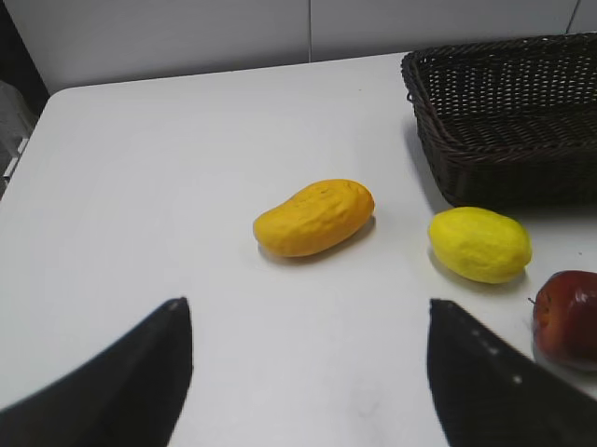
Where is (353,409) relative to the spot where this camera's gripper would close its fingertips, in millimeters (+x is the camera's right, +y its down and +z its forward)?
(38, 114, 223)

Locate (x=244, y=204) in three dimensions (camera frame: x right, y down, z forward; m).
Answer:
(-0.060, -0.004, 0.509)

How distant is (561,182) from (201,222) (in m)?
0.35

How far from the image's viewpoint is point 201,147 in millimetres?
592

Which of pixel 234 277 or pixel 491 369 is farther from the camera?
pixel 234 277

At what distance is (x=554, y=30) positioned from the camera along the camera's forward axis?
0.76 meters

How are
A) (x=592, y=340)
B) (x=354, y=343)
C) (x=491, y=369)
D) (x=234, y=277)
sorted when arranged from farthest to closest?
(x=234, y=277), (x=354, y=343), (x=592, y=340), (x=491, y=369)

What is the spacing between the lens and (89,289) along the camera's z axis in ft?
1.47

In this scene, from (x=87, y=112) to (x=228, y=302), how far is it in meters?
0.43

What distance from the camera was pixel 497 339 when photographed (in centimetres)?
9.6

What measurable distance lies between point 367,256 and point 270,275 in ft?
0.31

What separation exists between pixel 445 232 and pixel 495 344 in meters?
0.32

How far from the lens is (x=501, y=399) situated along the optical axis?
0.08 m

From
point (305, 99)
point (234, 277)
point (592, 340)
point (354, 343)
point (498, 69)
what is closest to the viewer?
point (592, 340)

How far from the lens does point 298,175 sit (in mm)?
533

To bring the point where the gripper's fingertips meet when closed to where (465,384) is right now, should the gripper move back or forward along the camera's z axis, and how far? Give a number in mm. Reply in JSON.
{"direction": "back", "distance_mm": 25}

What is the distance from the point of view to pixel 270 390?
35.9cm

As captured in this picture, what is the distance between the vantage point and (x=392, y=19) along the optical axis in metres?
0.72

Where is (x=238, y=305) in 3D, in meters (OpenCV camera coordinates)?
(-0.055, 0.089, 0.417)

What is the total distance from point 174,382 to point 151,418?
0.01 meters

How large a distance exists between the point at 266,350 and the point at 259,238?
0.10m

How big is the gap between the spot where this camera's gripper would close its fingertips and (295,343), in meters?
0.28

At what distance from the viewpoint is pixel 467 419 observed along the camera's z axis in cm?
9.5

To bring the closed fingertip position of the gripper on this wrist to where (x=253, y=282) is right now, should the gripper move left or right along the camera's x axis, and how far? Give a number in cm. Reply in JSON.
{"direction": "left", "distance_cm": 4.6}

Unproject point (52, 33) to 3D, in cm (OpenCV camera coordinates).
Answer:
(-36.5, -25.9, 68.7)

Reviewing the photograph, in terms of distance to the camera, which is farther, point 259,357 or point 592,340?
point 259,357

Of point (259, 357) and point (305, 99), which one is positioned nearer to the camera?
point (259, 357)
